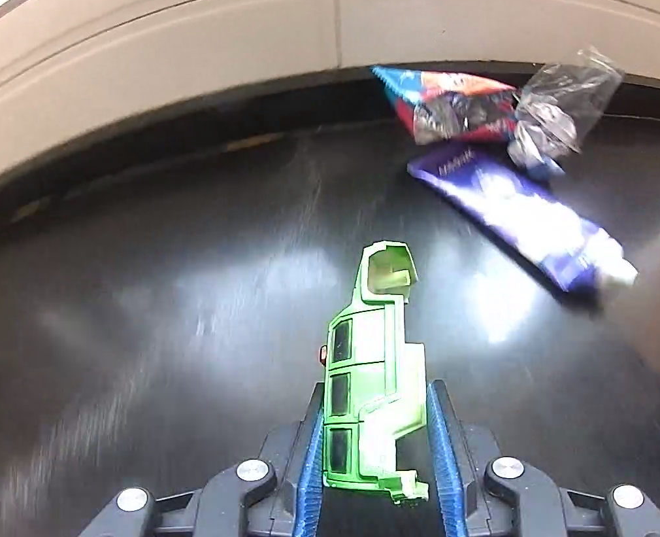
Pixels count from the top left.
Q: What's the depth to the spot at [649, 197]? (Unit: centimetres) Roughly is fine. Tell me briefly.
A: In camera coordinates, the spot at [649, 197] has a depth of 23 centimetres.
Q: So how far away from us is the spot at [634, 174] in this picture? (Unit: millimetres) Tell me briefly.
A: The camera is separated from the spot at [634, 174] by 248 millimetres.
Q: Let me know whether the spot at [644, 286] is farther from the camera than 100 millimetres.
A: yep
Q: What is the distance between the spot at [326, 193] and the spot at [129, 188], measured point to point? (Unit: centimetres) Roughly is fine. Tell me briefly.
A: Straight-line distance, the spot at [326, 193] to the spot at [129, 188]: 16 centimetres.
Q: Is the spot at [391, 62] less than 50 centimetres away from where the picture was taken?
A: yep
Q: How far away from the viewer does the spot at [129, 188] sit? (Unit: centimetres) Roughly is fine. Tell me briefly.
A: Seen from the camera, the spot at [129, 188] lies at a depth of 28 centimetres.
